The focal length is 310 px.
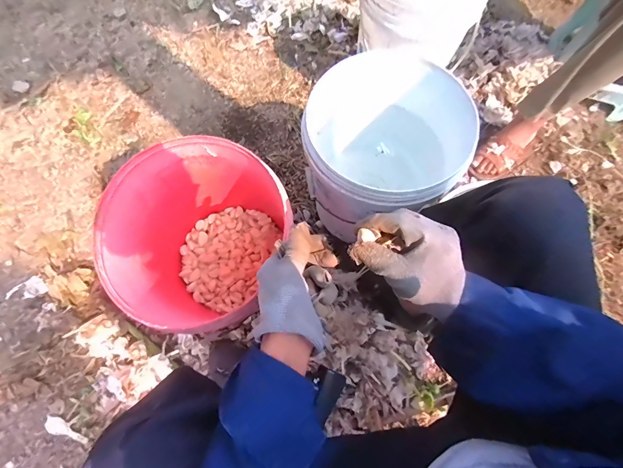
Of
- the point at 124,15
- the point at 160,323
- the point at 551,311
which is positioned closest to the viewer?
the point at 551,311

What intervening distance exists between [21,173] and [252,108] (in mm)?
699

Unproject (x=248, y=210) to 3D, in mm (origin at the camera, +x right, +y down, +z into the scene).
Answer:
(-162, -61, 787)

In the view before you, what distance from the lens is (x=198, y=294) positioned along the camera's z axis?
0.73m

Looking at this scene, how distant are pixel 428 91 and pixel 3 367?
1133 millimetres

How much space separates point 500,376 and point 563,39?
1.45 metres

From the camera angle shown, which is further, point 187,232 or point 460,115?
point 187,232

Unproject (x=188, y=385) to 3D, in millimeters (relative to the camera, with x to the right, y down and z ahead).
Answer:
(-198, 244, 492)

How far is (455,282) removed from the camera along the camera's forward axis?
0.31 meters

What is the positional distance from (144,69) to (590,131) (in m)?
1.51

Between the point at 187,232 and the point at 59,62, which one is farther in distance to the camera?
the point at 59,62

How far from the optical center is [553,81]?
2.501ft

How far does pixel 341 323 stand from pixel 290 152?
0.68 metres

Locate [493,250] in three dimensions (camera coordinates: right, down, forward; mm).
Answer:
(259, 23, 436)

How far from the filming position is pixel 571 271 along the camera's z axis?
37.5cm

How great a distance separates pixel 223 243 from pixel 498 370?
0.60m

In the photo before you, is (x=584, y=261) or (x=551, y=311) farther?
(x=584, y=261)

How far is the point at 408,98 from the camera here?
64.3 cm

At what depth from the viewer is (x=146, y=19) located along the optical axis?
1072 millimetres

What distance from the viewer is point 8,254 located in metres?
0.81

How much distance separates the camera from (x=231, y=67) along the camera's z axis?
3.379 ft

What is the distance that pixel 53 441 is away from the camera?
2.228 feet

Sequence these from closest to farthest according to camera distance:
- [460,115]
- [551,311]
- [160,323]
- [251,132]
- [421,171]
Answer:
[551,311] < [160,323] < [460,115] < [421,171] < [251,132]
